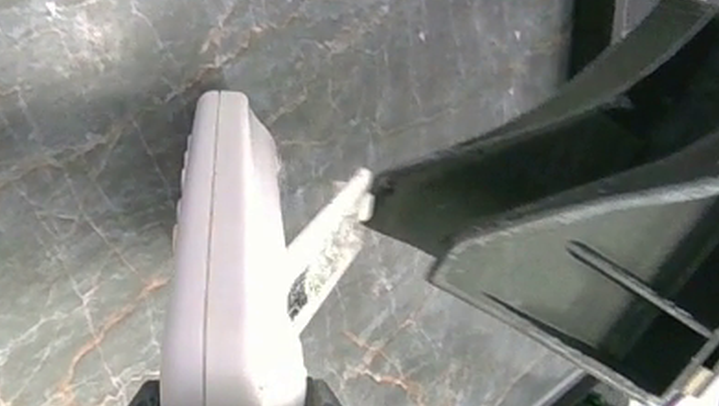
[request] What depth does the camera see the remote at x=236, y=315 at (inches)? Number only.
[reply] 4.5
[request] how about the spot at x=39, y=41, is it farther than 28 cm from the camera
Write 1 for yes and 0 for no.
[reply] 0
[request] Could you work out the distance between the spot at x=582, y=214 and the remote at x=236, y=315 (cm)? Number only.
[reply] 10.6
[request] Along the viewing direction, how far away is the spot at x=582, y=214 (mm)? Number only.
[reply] 194
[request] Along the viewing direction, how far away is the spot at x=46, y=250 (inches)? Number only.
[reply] 7.5
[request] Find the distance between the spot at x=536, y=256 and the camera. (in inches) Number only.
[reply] 7.7
